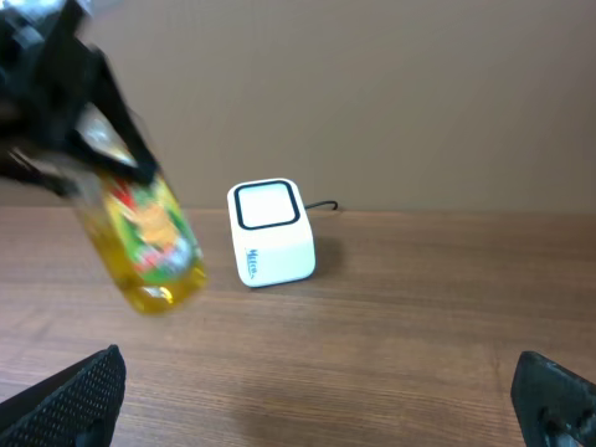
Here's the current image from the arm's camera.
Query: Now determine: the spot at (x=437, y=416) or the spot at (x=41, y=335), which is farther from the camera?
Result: spot at (x=41, y=335)
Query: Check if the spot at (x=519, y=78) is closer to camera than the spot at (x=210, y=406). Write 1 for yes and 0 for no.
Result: 0
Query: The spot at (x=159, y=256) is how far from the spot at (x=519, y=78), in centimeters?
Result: 49.1
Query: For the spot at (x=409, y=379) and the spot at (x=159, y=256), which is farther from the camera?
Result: spot at (x=409, y=379)
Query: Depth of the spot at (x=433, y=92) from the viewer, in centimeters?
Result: 53.1
